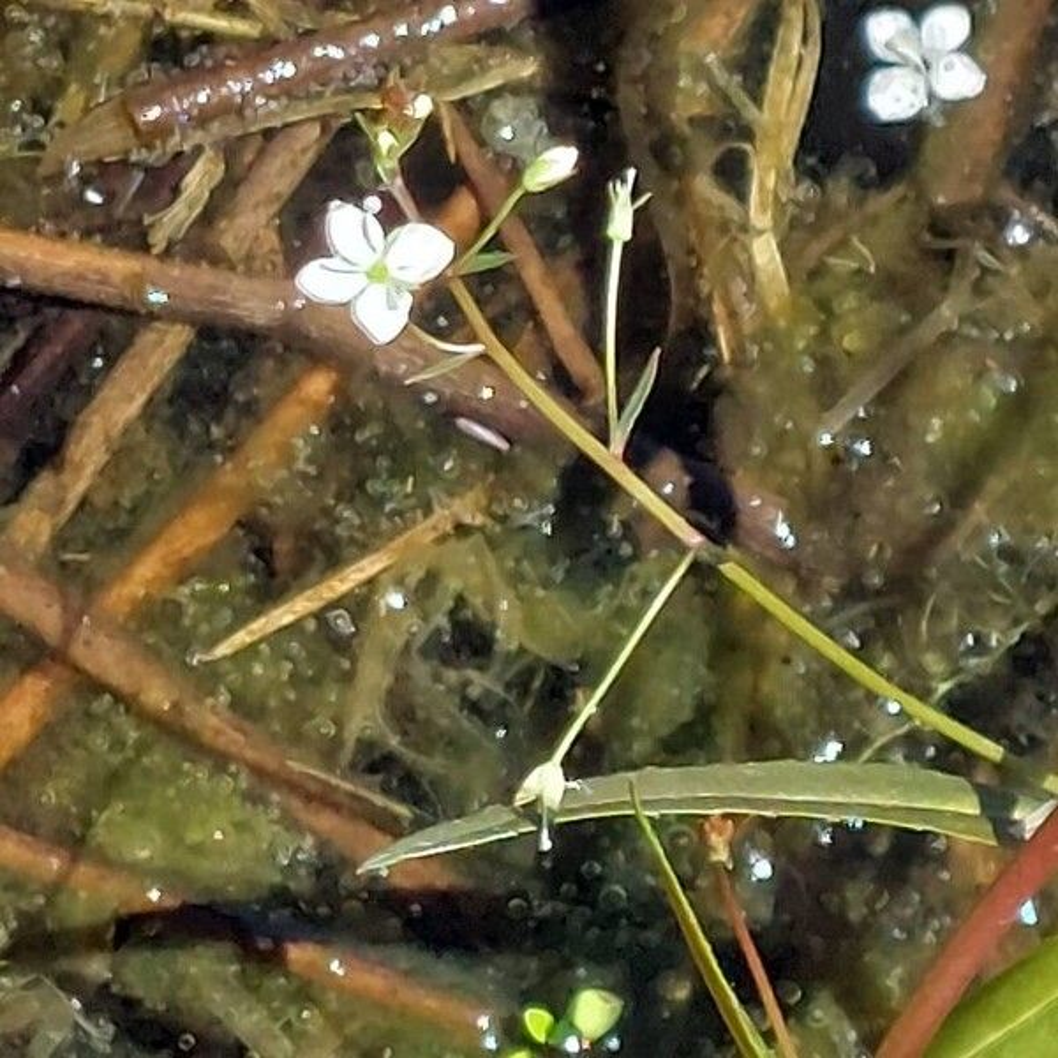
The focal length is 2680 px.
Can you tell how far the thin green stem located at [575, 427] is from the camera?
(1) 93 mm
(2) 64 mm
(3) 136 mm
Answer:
3
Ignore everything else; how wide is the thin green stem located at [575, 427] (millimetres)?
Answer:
1 mm
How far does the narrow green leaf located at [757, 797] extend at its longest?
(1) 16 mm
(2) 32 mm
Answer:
2
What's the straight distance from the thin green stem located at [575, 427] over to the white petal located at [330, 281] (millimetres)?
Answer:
15 mm
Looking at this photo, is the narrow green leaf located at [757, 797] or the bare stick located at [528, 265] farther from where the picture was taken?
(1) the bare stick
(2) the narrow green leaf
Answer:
1
